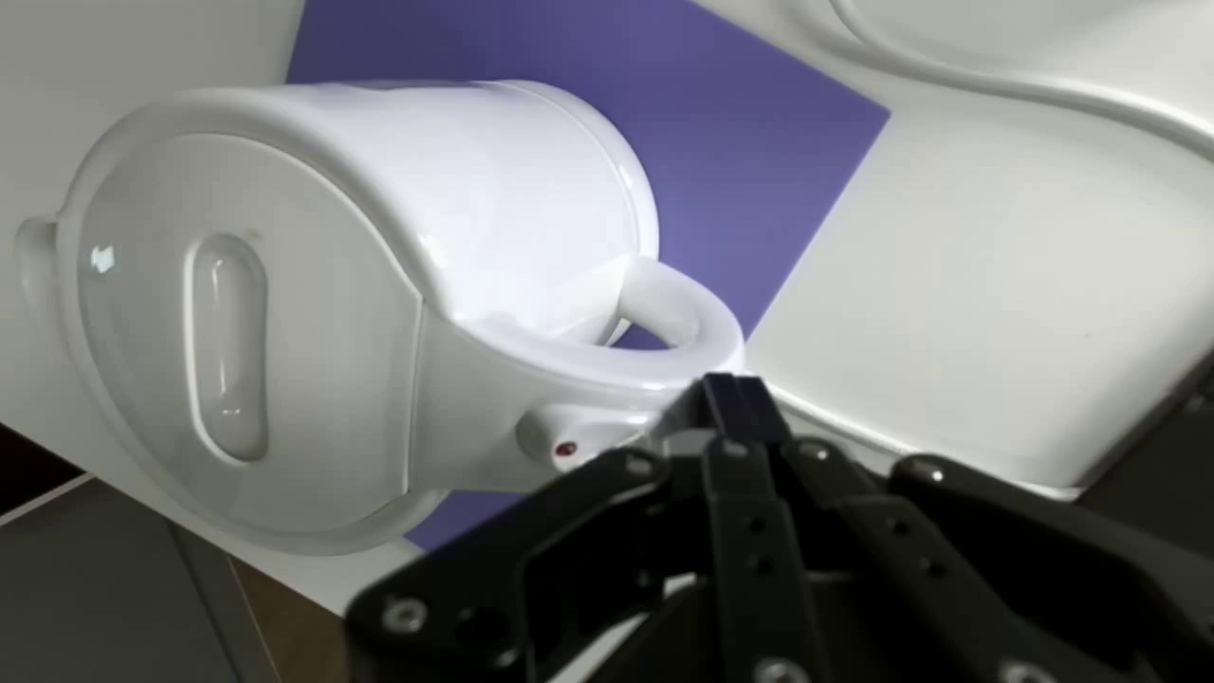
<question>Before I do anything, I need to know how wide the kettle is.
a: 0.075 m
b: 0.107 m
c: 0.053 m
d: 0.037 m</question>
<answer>b: 0.107 m</answer>
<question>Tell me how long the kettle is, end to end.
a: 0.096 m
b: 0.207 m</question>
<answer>b: 0.207 m</answer>
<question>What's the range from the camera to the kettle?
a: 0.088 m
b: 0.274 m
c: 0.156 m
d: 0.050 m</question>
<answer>c: 0.156 m</answer>
